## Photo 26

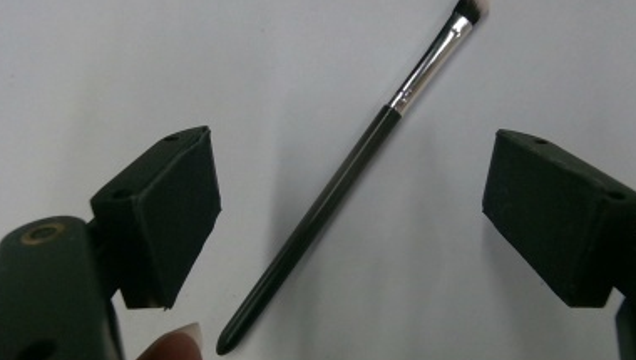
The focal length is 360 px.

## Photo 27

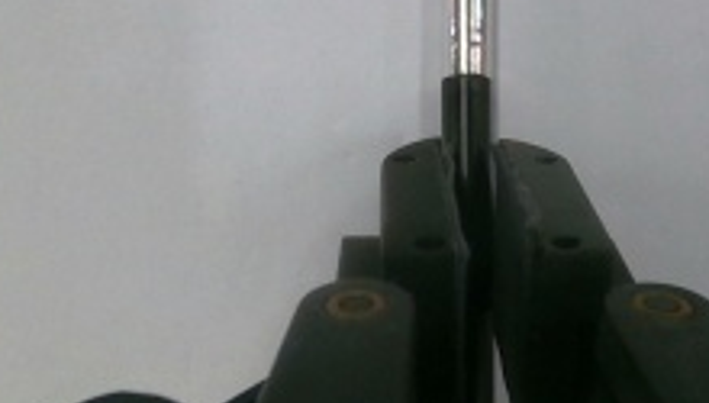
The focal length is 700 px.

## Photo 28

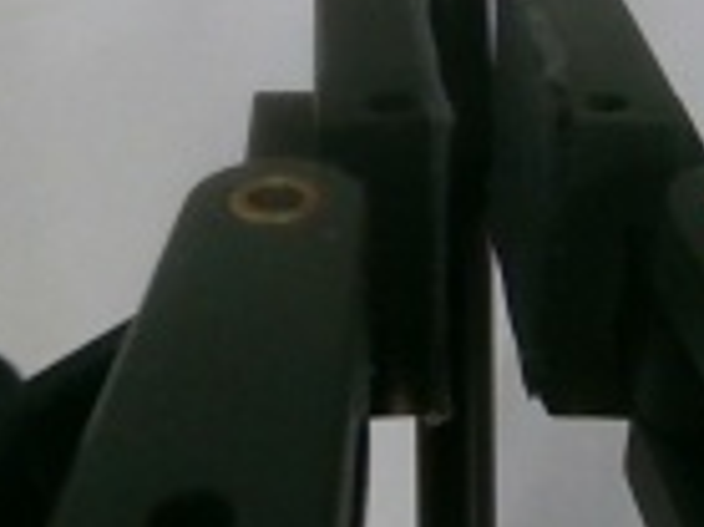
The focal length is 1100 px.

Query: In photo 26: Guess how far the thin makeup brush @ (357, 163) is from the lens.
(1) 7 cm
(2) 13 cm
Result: (2) 13 cm
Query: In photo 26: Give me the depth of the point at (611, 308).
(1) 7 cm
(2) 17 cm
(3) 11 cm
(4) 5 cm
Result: (3) 11 cm
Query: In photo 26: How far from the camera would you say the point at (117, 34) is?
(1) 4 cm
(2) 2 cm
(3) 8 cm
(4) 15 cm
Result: (4) 15 cm
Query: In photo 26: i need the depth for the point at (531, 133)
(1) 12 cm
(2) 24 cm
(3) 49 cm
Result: (1) 12 cm
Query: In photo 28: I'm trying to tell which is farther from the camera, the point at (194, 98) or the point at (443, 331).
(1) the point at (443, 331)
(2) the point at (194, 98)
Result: (2) the point at (194, 98)
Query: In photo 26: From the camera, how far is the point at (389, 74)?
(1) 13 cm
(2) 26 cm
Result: (1) 13 cm
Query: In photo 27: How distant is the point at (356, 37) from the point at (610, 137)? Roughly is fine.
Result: 4 cm
